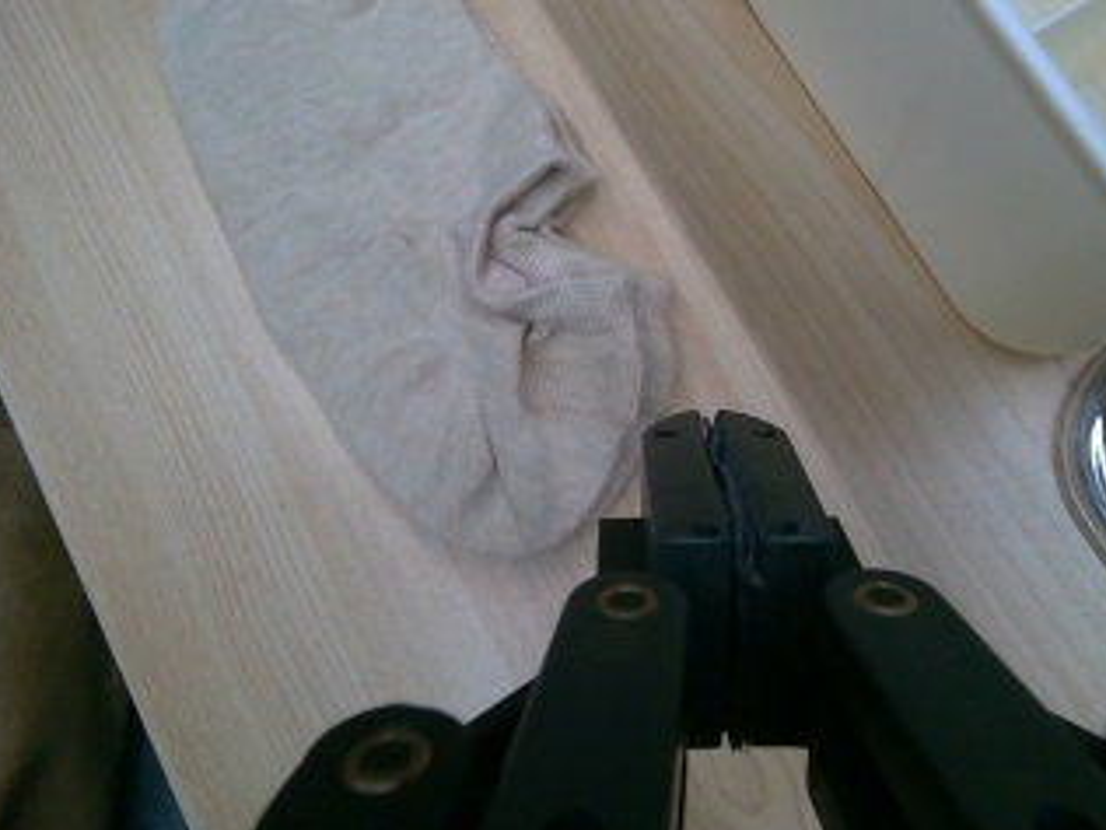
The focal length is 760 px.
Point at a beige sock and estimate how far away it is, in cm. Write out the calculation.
Pixel: (470, 341)
Edge pixels: (270, 332), (562, 138)
Size in pixels = sqrt((562 - 270)^2 + (332 - 138)^2) = 351 px
Real size: about 8.7 cm
Distance = focal length * real size / size in pixels = 760 * 8.7 / 351 = 18.8 cm
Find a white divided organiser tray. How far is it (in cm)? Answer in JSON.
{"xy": [1083, 201], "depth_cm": 10.9}
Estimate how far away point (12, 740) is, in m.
0.190
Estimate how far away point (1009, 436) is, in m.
0.174
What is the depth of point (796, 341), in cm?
18.0
